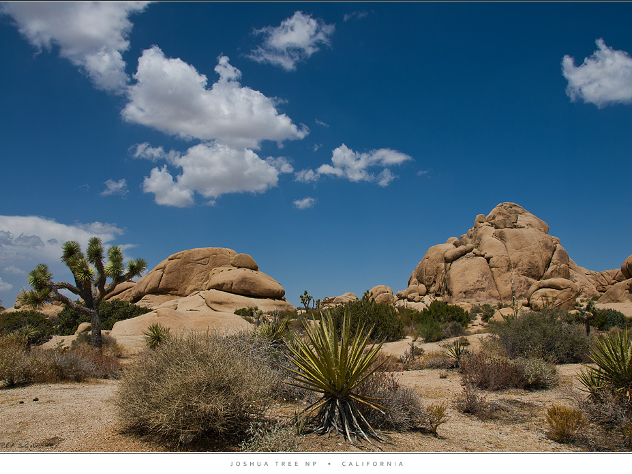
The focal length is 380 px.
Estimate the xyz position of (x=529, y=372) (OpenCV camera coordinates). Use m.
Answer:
(4.76, 3.02, 8.54)

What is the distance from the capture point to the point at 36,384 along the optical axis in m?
9.06

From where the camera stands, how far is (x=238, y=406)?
5.21 m

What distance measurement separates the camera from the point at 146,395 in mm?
5407

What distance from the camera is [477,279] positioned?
127 feet

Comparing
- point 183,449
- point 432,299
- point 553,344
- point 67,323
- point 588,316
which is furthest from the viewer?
point 432,299

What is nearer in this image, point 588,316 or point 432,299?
point 588,316

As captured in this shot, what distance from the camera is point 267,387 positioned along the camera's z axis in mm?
5642

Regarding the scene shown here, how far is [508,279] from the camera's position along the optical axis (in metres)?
38.7

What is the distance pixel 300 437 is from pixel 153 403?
2.04 m

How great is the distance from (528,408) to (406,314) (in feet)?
56.4

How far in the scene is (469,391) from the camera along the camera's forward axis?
7.43 m

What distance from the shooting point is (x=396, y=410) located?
574 centimetres

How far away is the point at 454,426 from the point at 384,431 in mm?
1351

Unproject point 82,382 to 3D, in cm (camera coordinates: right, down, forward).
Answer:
(-603, 375, 992)

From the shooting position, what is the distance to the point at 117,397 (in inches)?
239

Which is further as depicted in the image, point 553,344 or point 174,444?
point 553,344

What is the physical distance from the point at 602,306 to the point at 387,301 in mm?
20249

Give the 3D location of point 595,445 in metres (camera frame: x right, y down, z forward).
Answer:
(3.84, 2.86, 5.25)

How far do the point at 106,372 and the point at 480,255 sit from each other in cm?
3847

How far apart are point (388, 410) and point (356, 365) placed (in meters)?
0.89

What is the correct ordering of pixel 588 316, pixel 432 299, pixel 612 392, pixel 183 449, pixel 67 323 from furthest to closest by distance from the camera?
pixel 432 299 > pixel 67 323 > pixel 588 316 > pixel 612 392 > pixel 183 449

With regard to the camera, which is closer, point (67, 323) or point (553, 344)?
point (553, 344)
